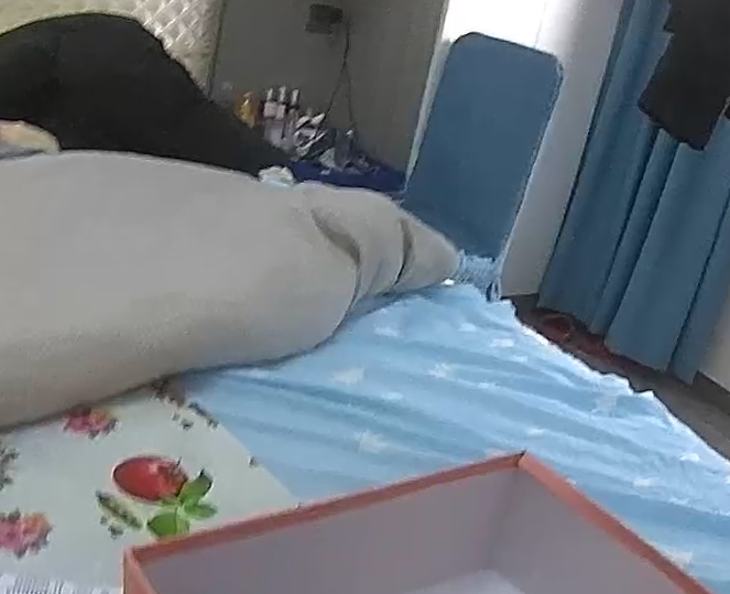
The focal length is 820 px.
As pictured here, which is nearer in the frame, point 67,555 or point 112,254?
point 67,555

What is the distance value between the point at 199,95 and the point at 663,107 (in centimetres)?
92.3

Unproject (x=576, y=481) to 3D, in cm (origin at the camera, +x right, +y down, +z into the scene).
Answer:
(22.5, 19.0, 83.8)

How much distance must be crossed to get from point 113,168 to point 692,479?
834 millimetres

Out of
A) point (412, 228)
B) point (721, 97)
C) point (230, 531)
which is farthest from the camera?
point (721, 97)

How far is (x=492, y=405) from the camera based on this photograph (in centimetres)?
97.1

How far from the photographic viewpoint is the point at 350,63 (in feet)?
7.802

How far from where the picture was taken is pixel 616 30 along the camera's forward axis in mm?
2488

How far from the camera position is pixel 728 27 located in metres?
1.422

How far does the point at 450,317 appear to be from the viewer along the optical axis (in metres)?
1.196

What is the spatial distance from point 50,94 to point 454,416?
0.857m

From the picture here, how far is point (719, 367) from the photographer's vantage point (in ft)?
8.224

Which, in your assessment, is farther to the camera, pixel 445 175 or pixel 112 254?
pixel 445 175

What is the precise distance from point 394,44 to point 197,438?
169.7cm

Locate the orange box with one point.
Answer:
(600, 572)

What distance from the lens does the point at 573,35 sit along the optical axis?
2.396m

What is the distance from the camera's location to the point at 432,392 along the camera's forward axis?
0.961 metres

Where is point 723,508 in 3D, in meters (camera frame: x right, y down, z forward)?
(0.415, 0.229, 0.860)
